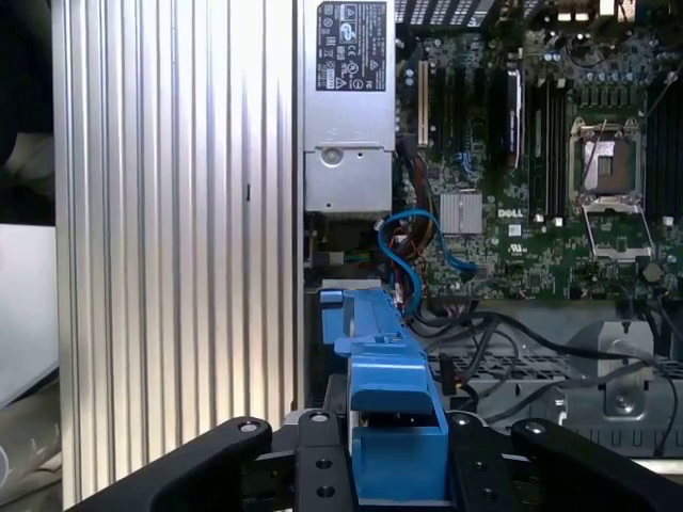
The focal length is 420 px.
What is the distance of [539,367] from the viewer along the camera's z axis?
0.411m

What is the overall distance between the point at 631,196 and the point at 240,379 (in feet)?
1.522

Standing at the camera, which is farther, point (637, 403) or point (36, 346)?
point (36, 346)

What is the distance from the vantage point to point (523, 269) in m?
0.449

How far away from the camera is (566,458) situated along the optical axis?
0.100 metres

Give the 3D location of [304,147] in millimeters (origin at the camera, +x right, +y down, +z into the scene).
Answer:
(-25, -81, 299)

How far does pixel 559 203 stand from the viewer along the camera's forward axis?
1.421 feet

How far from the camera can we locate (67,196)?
467 millimetres

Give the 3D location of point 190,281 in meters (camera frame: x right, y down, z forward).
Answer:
(-0.166, 0.021, 0.466)

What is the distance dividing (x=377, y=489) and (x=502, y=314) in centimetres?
39.3

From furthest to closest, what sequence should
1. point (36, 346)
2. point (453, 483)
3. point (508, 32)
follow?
point (36, 346)
point (508, 32)
point (453, 483)

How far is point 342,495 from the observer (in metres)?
0.084

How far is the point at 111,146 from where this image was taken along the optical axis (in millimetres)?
463

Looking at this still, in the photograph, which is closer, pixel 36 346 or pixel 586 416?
pixel 586 416

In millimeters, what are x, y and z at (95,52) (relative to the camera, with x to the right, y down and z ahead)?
(-272, -232, 463)

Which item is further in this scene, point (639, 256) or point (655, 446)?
point (639, 256)

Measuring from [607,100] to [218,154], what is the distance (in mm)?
418

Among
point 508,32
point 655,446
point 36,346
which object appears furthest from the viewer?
point 36,346

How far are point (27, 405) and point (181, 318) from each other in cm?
20.9

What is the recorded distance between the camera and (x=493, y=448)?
104mm

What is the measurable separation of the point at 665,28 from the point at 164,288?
23.47 inches

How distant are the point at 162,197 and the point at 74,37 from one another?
205mm

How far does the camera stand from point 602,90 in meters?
0.437
